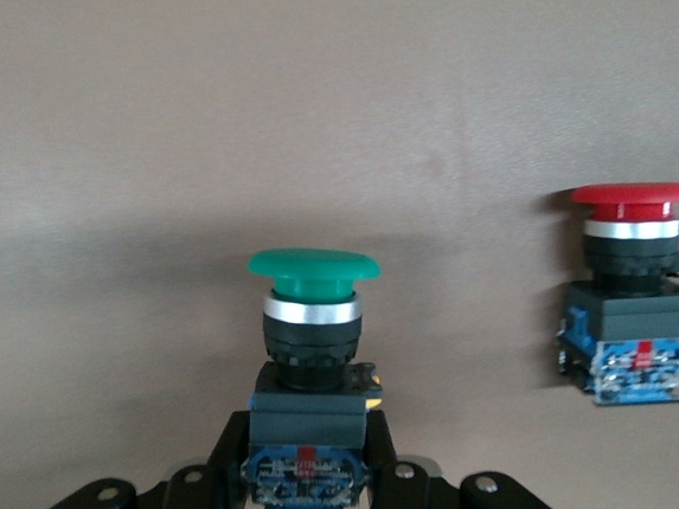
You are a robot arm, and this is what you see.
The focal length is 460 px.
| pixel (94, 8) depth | 0.169 metres |
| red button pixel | (632, 297) |
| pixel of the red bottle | not in frame |
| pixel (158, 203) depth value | 0.177 metres |
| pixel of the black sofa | can't see any black sofa |
